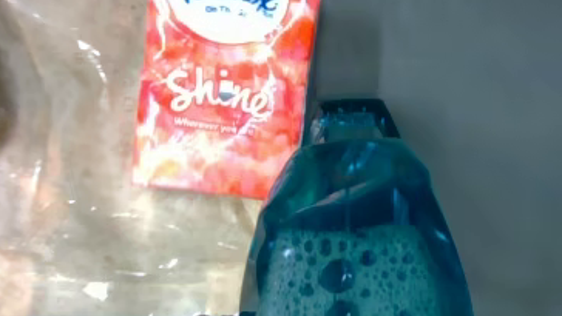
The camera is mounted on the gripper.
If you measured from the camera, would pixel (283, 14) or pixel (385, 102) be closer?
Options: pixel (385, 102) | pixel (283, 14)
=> pixel (283, 14)
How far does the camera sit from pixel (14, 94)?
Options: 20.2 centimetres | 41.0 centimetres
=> 20.2 centimetres
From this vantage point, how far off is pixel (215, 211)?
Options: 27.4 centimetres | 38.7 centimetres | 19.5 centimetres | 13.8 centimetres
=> 19.5 centimetres
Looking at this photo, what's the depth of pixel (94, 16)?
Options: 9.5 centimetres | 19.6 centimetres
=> 19.6 centimetres
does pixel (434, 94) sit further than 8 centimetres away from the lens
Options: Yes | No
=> Yes
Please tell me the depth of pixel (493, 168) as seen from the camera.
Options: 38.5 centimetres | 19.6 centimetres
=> 19.6 centimetres
